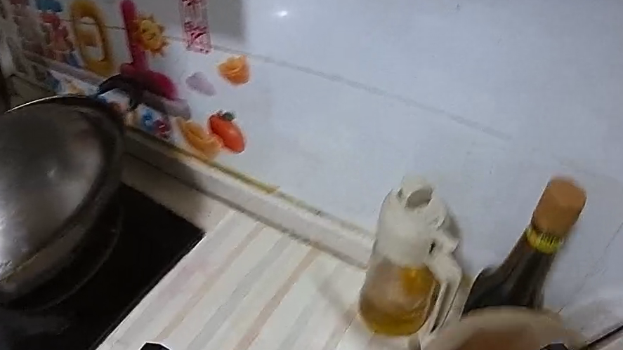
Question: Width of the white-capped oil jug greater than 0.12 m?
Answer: No

